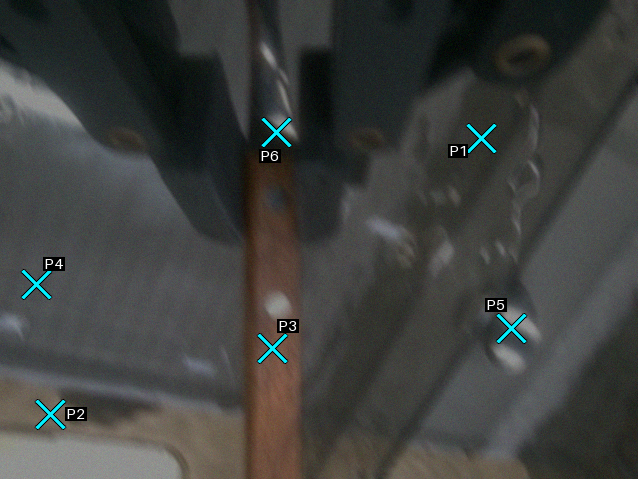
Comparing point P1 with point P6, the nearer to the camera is point P6.
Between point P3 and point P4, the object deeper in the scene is point P4.
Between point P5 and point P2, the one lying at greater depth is point P5.
